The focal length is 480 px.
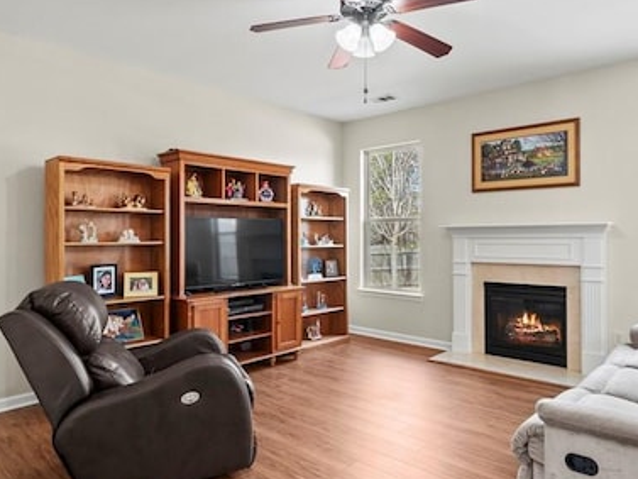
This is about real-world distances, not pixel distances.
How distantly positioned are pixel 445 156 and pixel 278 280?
7.71 feet

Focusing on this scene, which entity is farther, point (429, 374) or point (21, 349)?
point (429, 374)

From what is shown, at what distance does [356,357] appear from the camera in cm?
507

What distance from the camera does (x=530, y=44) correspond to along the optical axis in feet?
12.1

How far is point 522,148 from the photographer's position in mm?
4735

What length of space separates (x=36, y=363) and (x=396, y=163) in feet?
15.1

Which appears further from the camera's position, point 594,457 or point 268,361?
point 268,361

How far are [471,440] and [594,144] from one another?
2.94 meters

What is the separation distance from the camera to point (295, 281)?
209 inches

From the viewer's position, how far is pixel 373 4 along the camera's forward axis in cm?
265

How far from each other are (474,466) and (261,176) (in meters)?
3.57

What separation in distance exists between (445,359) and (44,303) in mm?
3676

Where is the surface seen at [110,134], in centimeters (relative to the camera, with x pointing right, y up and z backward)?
(-180, 92, -425)

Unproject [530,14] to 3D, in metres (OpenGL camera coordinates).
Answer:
(1.46, 1.55, -3.18)

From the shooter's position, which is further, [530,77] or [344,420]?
[530,77]

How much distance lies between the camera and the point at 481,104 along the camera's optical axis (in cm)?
504

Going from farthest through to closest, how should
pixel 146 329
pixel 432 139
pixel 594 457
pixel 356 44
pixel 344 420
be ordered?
pixel 432 139 > pixel 146 329 > pixel 344 420 > pixel 356 44 > pixel 594 457

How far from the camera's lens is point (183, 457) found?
2391 mm

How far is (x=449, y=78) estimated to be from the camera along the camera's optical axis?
458 cm

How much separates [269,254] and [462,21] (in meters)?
2.89

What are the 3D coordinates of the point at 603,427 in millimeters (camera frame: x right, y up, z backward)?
(1076, -707, -1756)

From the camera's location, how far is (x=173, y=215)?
4371mm

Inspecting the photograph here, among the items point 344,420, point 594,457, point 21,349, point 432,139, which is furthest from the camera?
point 432,139
